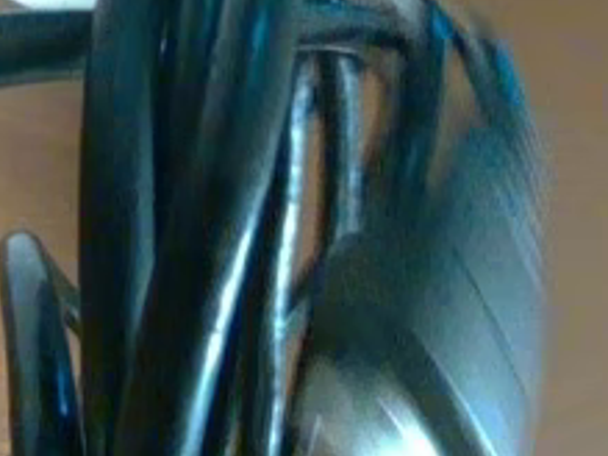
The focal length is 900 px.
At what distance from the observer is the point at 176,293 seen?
0.07 m

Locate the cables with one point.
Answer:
(181, 184)

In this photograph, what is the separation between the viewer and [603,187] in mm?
898

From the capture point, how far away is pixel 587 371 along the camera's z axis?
88.2 centimetres

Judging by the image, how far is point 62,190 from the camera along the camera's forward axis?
0.79 metres

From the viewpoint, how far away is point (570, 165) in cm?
90.8

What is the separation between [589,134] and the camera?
907mm

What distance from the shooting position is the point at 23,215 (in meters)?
0.71

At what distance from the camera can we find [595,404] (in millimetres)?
876
